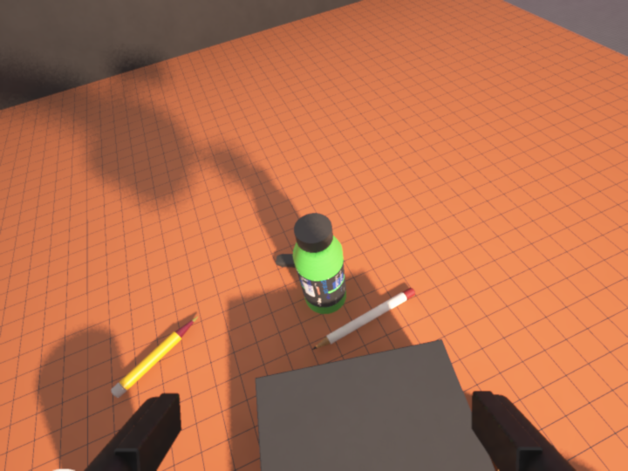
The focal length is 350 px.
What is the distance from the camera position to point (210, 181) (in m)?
0.487

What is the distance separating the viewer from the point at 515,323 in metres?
0.323

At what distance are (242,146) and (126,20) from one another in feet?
1.251

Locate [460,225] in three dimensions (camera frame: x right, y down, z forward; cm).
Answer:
(16.3, -1.1, 39.5)

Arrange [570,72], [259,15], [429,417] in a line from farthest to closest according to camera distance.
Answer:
[259,15]
[570,72]
[429,417]

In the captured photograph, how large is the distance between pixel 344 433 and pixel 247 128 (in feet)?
1.495

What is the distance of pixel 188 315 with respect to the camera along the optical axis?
366mm

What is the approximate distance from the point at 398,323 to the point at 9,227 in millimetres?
521

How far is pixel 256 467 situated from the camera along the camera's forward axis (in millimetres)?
278

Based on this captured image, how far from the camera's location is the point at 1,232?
47.4cm

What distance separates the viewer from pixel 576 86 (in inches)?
20.48

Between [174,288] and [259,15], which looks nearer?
[174,288]

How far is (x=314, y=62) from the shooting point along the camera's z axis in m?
0.652

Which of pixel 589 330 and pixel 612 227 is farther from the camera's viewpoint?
pixel 612 227

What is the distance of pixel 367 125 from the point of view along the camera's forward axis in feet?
1.713

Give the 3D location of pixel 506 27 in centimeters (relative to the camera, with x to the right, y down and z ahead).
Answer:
(35.2, -38.1, 64.8)

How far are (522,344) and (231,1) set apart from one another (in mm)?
761
